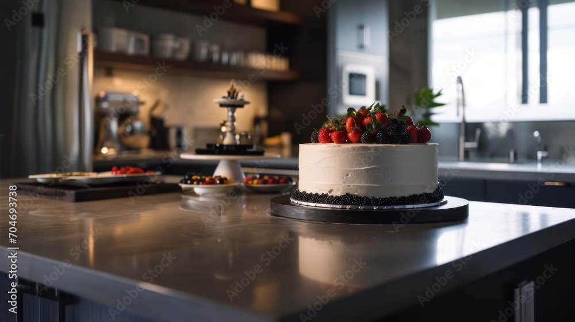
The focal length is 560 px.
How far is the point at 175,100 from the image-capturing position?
4.53 meters

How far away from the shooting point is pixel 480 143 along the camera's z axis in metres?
3.76

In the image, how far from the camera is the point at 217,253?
938 mm

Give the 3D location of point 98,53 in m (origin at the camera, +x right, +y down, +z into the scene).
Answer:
(-1.24, -0.70, 3.64)

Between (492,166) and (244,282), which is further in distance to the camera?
(492,166)

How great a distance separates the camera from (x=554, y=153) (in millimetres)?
3424

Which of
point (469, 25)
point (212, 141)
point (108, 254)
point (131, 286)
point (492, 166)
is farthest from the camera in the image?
point (212, 141)

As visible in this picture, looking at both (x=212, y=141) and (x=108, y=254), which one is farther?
(x=212, y=141)

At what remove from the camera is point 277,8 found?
4992 mm

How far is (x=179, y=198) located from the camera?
179 cm

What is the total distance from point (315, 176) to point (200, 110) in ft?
11.3

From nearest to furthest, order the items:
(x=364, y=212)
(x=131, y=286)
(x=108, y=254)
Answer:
(x=131, y=286)
(x=108, y=254)
(x=364, y=212)

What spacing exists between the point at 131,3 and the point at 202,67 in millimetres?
696

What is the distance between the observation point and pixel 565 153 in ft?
11.1

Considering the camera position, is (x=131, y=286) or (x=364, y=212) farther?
(x=364, y=212)

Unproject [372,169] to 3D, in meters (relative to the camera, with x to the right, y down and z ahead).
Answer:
(0.21, 0.02, 1.34)

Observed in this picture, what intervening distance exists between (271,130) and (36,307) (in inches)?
163

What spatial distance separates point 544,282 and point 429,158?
408mm

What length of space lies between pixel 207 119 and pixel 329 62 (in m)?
1.14

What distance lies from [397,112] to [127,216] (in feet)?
2.43

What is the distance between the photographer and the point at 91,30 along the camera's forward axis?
3.61 metres

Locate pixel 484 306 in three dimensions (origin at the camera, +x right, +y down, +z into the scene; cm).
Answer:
(39, 29, 111)

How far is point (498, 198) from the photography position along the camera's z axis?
9.25ft
